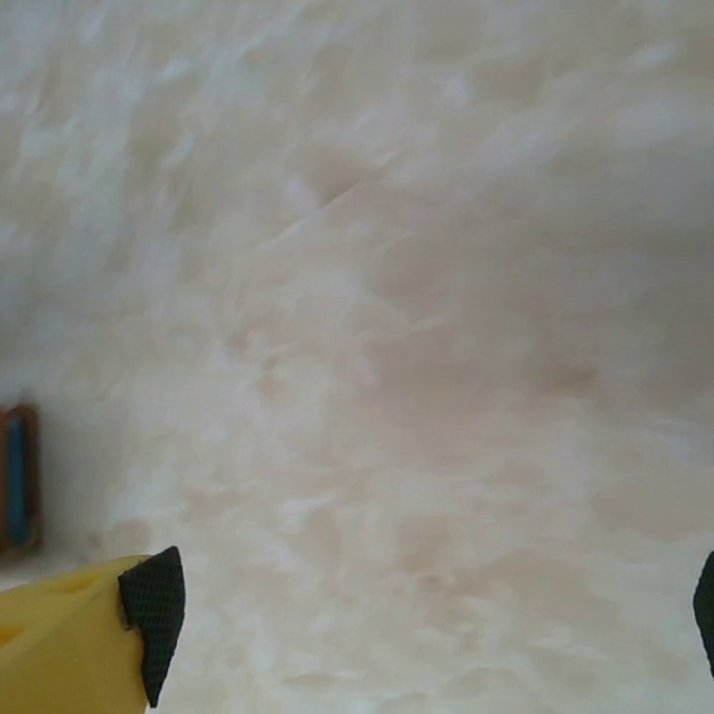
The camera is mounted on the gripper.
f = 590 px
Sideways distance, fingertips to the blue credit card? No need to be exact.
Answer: 20 cm to the left
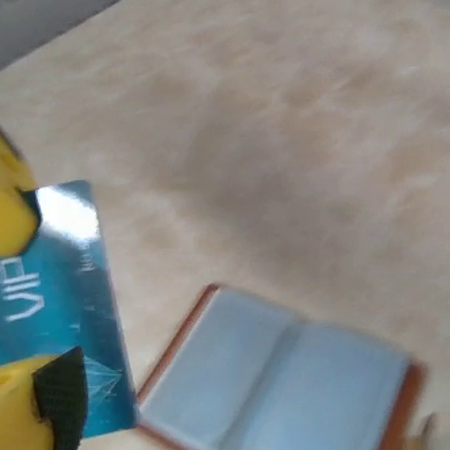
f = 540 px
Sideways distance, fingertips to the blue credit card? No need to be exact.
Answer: 9 cm to the left
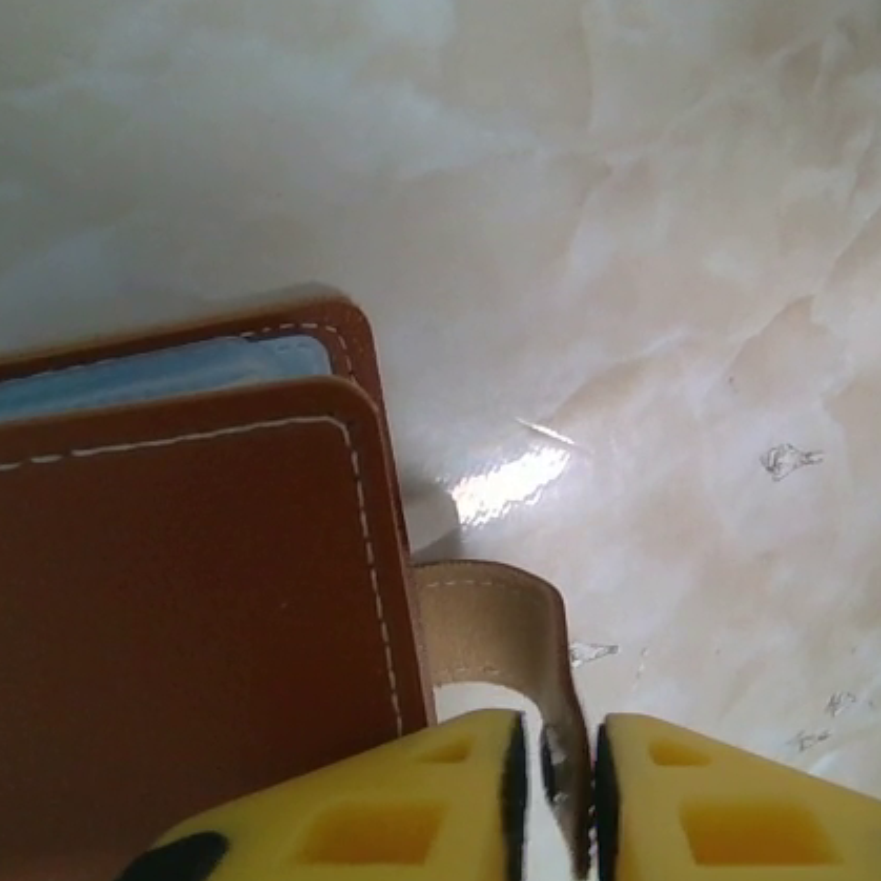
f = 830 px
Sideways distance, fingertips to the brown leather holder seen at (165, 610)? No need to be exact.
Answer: 4 cm to the left
